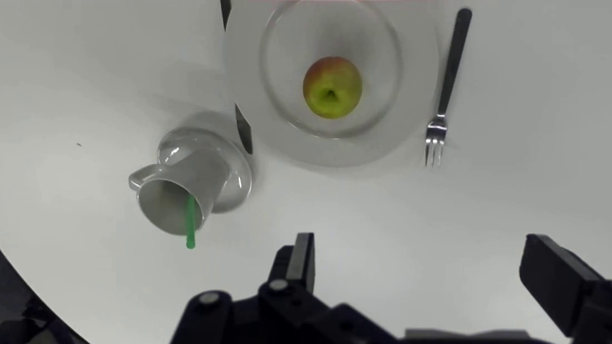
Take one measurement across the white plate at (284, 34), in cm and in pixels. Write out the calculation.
Actual size ~ 25.7 cm
Opposite edges: (230, 83), (436, 83)
Size in pixels = 436 - 230 = 206 px
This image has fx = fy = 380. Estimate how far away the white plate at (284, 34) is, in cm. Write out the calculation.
Depth = focal length * actual size / size in pixels = 380 * 25.7 / 206 = 47.4 cm
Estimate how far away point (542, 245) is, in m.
0.143
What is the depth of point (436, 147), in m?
0.507
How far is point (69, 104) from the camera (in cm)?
55.2
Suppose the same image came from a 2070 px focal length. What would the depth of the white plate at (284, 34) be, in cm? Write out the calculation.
Depth = focal length * actual size / size in pixels = 2070 * 25.7 / 206 = 258.2 cm
